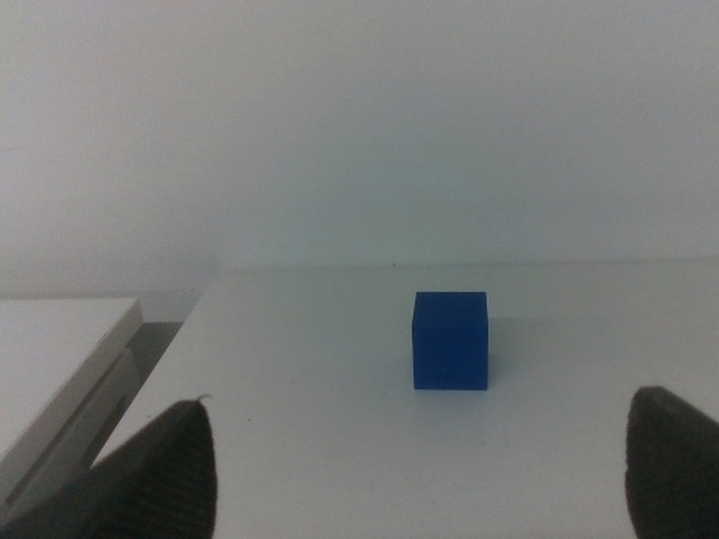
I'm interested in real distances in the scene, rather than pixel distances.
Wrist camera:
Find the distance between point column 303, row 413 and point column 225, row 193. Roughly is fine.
about 26 cm
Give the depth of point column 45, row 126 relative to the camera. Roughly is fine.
about 61 cm
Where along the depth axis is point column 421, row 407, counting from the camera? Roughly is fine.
about 43 cm
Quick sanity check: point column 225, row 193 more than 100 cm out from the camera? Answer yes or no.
no
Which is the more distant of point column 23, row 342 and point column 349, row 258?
point column 349, row 258
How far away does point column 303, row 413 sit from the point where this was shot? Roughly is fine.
about 44 cm
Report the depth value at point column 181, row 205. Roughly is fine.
about 63 cm
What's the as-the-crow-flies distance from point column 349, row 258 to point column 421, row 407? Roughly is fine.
about 23 cm
